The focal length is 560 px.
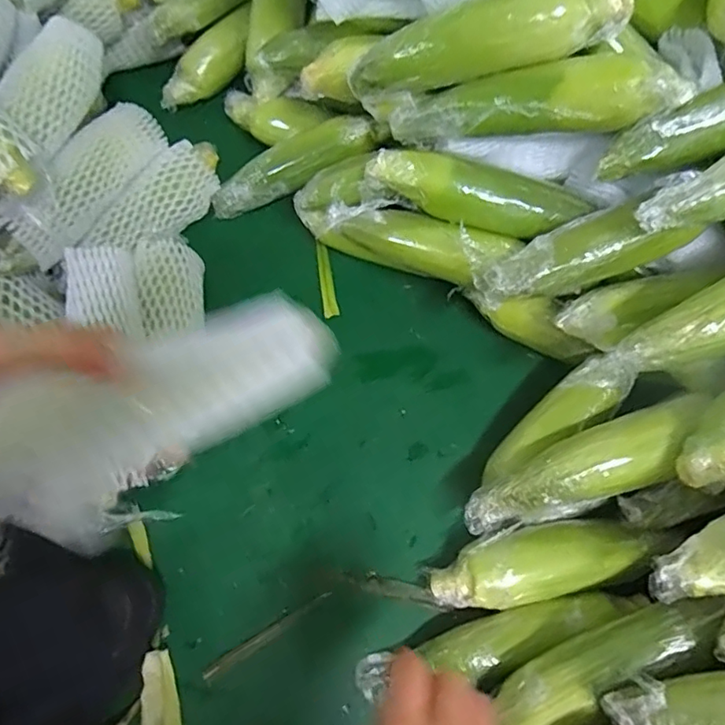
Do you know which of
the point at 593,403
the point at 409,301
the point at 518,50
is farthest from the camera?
the point at 409,301

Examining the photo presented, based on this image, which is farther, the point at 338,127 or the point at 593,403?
the point at 338,127

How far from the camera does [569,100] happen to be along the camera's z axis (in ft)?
1.48

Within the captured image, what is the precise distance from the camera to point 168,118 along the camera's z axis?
0.70 m

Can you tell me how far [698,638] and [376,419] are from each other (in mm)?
317

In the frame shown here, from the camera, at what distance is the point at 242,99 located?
0.67 metres

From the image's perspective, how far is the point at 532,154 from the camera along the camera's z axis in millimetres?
529

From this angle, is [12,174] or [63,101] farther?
[63,101]

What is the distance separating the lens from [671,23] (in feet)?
1.59

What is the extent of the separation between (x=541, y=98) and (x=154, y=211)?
1.301ft

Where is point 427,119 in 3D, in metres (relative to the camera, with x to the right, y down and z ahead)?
(0.057, -0.213, 0.490)

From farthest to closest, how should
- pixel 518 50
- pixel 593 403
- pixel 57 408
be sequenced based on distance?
pixel 593 403, pixel 518 50, pixel 57 408

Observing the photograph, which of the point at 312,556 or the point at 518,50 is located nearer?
the point at 518,50

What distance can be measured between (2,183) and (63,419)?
282 millimetres

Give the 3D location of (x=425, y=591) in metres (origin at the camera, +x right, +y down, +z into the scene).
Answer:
(0.057, 0.209, 0.511)

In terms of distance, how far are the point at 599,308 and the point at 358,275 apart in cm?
25.7

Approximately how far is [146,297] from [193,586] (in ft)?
0.90

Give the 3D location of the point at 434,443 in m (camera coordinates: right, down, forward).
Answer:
(0.073, 0.082, 0.568)

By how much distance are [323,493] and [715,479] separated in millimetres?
331

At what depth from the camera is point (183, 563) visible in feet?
1.70

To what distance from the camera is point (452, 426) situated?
22.70 inches

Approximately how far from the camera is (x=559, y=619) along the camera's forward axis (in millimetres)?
469

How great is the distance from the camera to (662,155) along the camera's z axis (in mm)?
469
